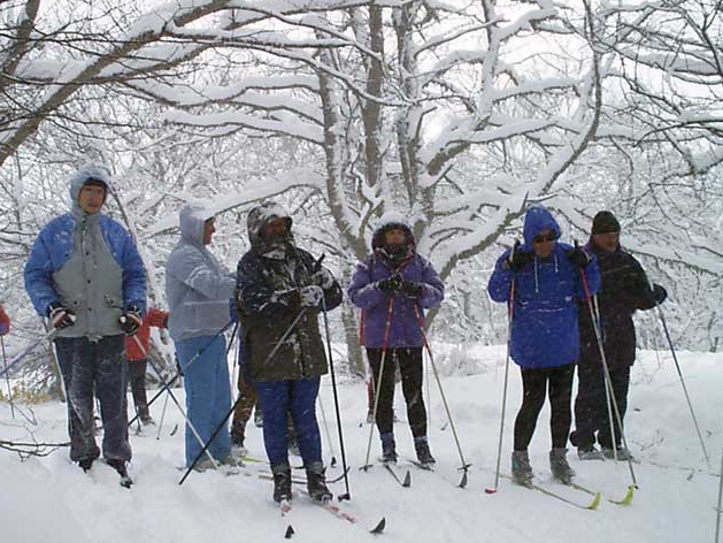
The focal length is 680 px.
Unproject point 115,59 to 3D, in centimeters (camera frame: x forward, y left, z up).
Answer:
(309, 114, 98)

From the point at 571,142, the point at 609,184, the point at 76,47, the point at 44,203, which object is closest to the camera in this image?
the point at 76,47

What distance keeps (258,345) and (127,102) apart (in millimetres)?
8601

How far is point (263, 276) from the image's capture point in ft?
14.7

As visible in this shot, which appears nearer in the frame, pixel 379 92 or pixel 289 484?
pixel 289 484

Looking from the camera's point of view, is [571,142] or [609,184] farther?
[609,184]

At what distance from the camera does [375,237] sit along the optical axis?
5.77 meters

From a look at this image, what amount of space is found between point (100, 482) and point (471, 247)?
22.3 feet

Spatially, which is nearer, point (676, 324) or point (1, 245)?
point (1, 245)

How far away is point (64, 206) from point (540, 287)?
11.9 metres

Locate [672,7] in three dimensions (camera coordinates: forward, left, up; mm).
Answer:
(5960, -2644, 2245)

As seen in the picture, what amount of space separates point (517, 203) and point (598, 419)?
3.99 meters

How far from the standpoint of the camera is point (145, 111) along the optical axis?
11786 mm

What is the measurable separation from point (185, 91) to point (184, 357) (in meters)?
4.42

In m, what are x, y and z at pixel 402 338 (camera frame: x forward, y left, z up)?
(5.60, -0.33, -0.55)

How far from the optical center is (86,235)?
4.68 m

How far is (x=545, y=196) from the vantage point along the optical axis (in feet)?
31.0

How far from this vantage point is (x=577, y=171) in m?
13.4

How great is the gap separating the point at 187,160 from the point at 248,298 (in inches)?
454

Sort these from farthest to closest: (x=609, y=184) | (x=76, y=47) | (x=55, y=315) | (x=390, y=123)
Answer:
(x=609, y=184) → (x=390, y=123) → (x=55, y=315) → (x=76, y=47)

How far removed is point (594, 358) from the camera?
20.0 ft

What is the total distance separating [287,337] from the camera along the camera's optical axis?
4365 mm

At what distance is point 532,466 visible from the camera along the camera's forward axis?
5.75m
